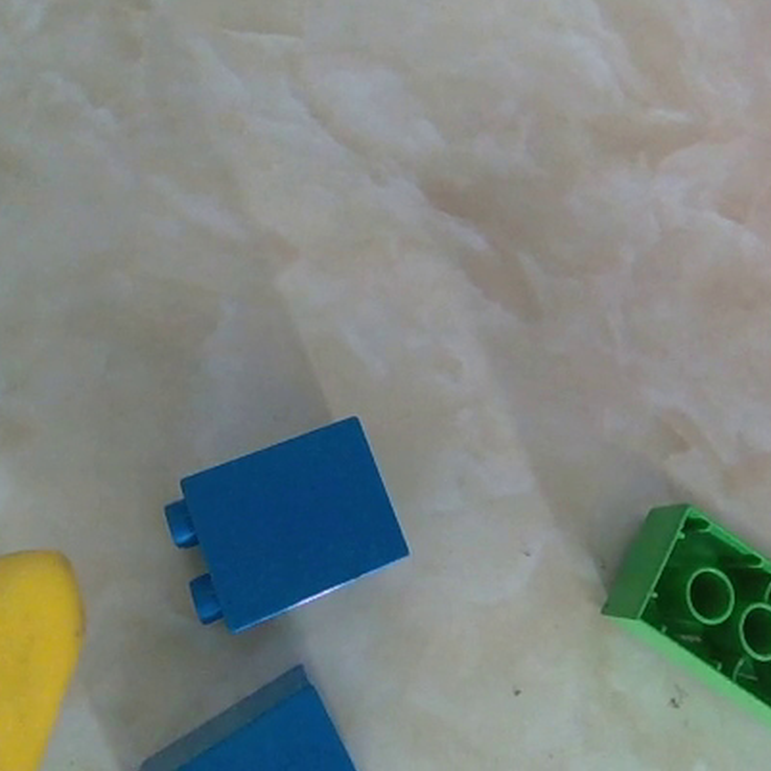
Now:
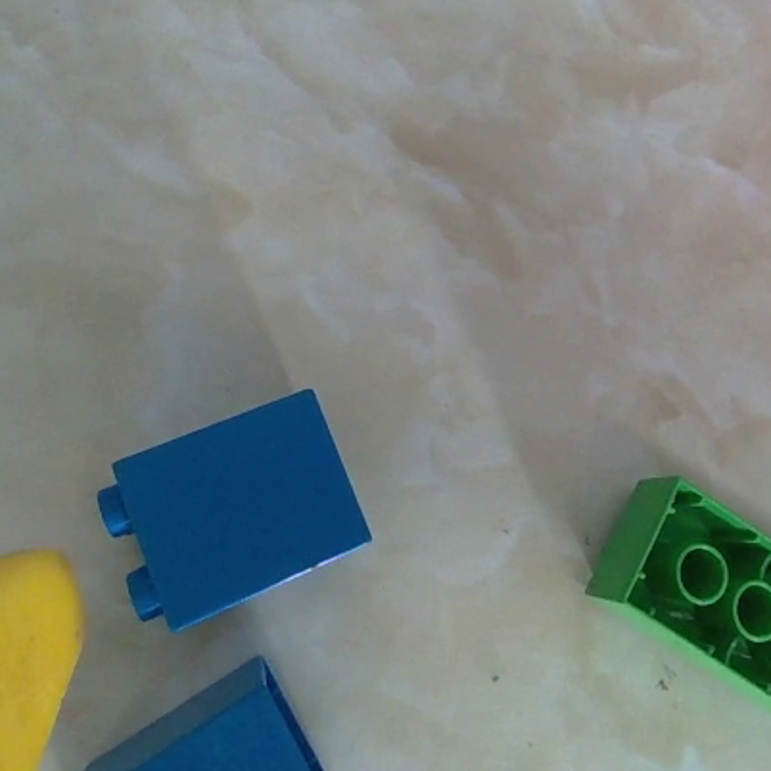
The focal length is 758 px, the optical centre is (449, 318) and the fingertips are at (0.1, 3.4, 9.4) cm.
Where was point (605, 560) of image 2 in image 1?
[619, 582]
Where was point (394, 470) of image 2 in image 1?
[425, 495]
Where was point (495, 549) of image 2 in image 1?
[518, 570]
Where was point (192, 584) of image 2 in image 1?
[249, 590]
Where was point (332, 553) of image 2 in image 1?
[374, 565]
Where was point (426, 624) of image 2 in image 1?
[453, 639]
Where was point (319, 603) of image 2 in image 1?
[354, 617]
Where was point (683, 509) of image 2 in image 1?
[692, 534]
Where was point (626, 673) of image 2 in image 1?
[640, 691]
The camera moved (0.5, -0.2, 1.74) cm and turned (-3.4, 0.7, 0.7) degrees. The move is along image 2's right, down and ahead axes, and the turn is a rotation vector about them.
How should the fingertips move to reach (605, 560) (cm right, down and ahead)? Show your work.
Same point in image 1: (619, 582)
Lens distortion: small
With the camera's turn undone = (619, 582) rotated by (3.4, -0.7, -0.7) degrees = (609, 530)
Shift in y = 530 - 560 = -30 px
Pixels from centre = 530 - 318 = 212 px
Depth = (focal length × move down - pixels from centre × move ahead) / shift = (758 × (-0.2) - 212 × 1.74) / (-30) = (-151.6 - 368.88) / (-30) = -520.48 / (-30) = 17.3 cm
Right of the camera = (x - centre x) × depth / focal length = (605 - 449) × 17.3 / 758 = 3.6 cm
Down from the camera = (y - centre y) × depth / focal length = (560 - 318) × 17.3 / 758 = 5.5 cm
From the fingertips = (right, down, depth) - fingertips = (3.6, 5.5, 17.3) - (0.1, 3.4, 9.4) = (3.5, 2.1, 7.9) cm
Is that point where the fingertips would close? no
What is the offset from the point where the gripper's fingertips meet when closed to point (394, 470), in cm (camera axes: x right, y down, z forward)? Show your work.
Same point in image 1: (425, 495)
Lens distortion: small
With the camera's turn undone = (425, 495) rotated by (3.4, -0.7, -0.7) degrees = (418, 449)
Shift in x = 418 - 394 = 24 px
Pixels from centre = 418 - 449 = -31 px
Depth = (focal length × move right - pixels from centre × move ahead) / shift = (758 × 0.5 - (-31) × 1.74) / 24 = (379 - (-53.94)) / 24 = 432.94 / 24 = 18.0 cm
Right of the camera = (x - centre x) × depth / focal length = (394 - 449) × 18.0 / 758 = -1.3 cm
Down from the camera = (y - centre y) × depth / focal length = (470 - 318) × 18.0 / 758 = 3.6 cm
From the fingertips = (right, down, depth) - fingertips = (-1.3, 3.6, 18.0) - (0.1, 3.4, 9.4) = (-1.4, 0.2, 8.6) cm
Is that point where the fingertips would close? no
